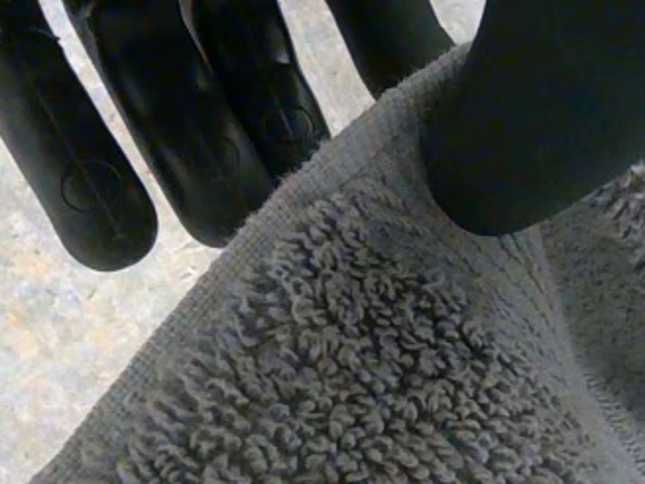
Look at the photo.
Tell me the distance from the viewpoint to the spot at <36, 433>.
61.8 centimeters.

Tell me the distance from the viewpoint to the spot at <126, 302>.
63.1 centimeters.

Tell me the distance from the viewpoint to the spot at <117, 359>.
63.5 centimeters.

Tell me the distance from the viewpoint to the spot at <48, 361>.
61.5 centimeters.

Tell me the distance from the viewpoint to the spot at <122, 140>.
61.3 centimeters.

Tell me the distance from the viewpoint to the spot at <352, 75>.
67.5 centimeters.

